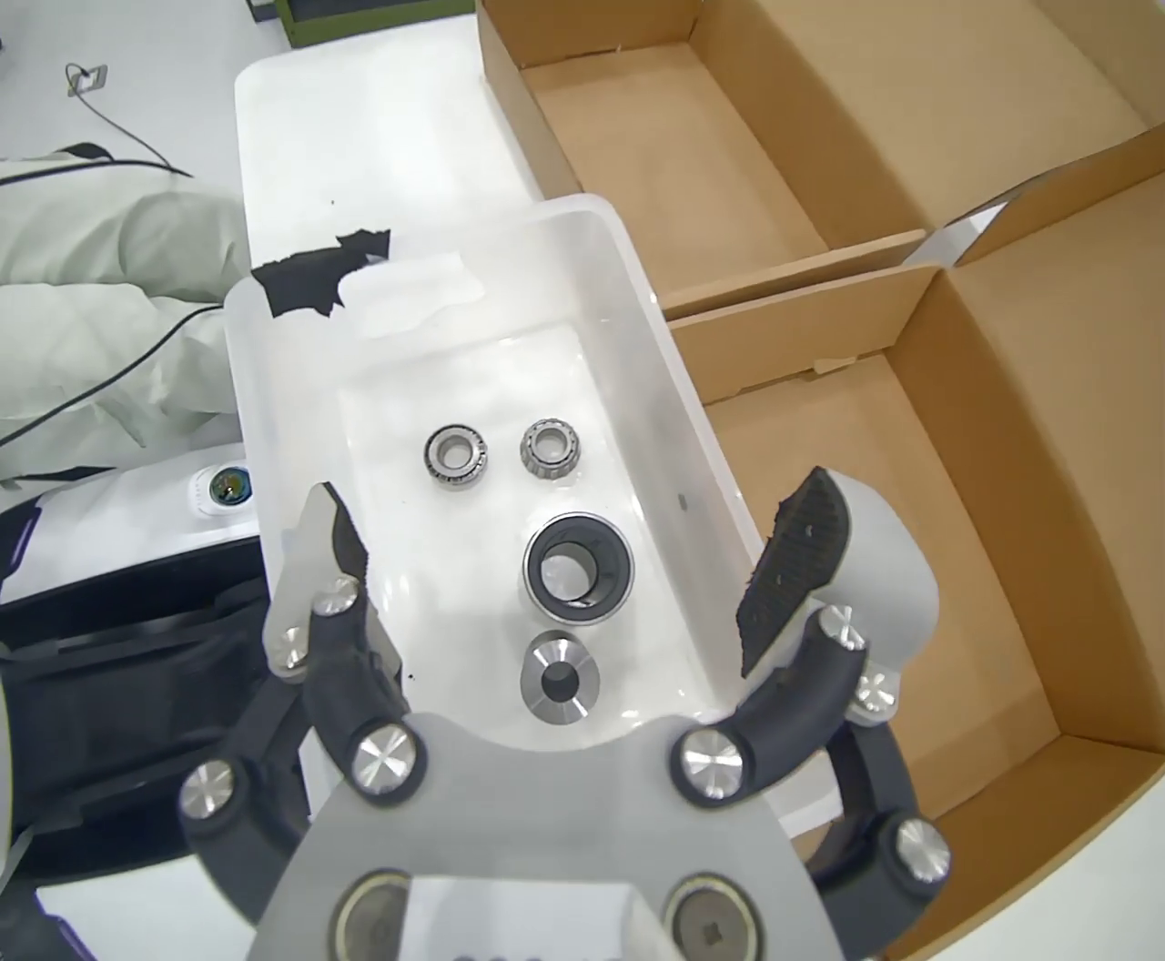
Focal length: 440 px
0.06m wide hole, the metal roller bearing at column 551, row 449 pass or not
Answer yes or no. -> Yes.
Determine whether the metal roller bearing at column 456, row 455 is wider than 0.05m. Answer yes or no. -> No.
